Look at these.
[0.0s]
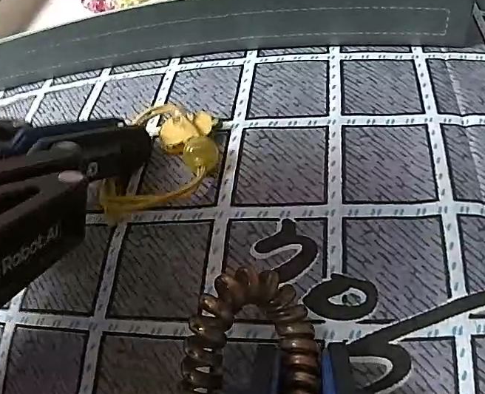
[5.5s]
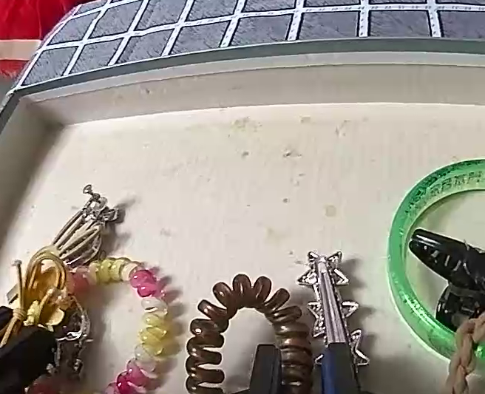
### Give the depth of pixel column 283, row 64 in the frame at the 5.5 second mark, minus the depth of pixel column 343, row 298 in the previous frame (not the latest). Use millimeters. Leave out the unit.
53

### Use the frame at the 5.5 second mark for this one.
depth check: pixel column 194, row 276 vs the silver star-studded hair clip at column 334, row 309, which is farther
pixel column 194, row 276

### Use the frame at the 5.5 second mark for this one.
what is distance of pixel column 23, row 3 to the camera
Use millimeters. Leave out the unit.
766

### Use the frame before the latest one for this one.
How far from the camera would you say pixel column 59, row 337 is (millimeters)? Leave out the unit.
145

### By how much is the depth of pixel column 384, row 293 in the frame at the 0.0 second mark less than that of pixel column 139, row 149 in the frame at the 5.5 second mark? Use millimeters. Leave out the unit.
85

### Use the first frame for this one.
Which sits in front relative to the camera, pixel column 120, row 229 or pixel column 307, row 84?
pixel column 120, row 229

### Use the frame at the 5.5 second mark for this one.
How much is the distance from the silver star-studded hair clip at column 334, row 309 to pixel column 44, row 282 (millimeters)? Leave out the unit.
114

